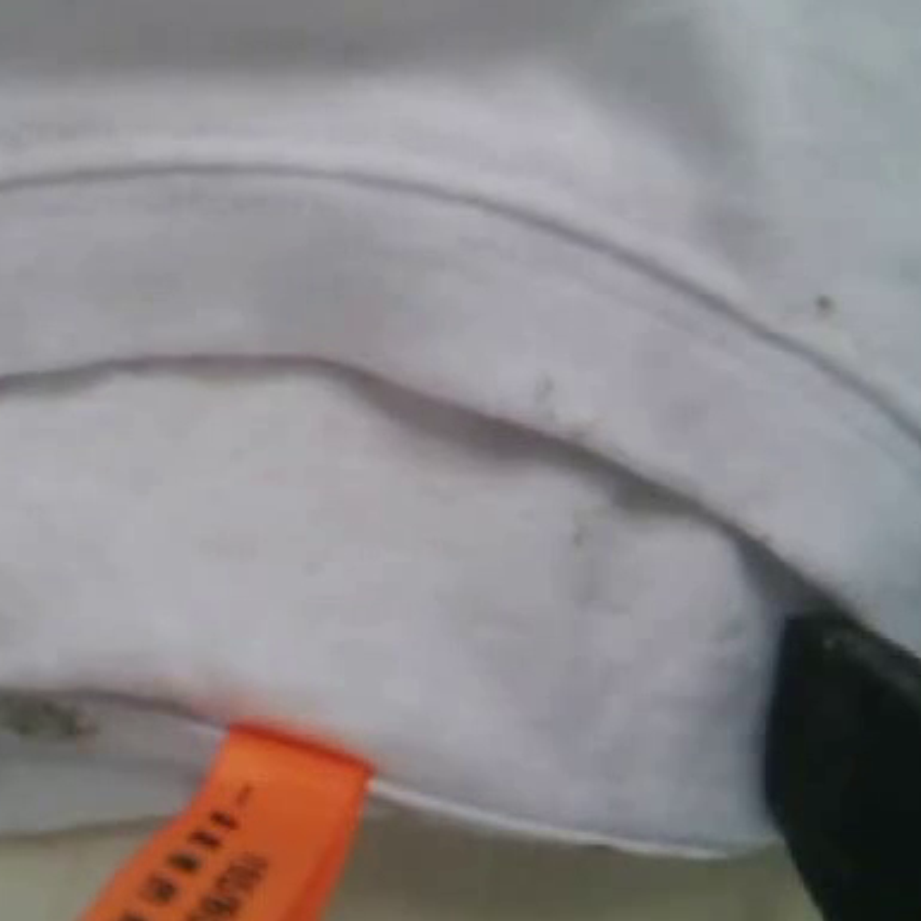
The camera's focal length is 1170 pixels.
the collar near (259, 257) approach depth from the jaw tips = 0.006 meters.
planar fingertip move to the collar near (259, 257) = Left by 0.006 meters and up by 0.045 meters.
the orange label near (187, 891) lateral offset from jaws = Left by 0.010 meters.
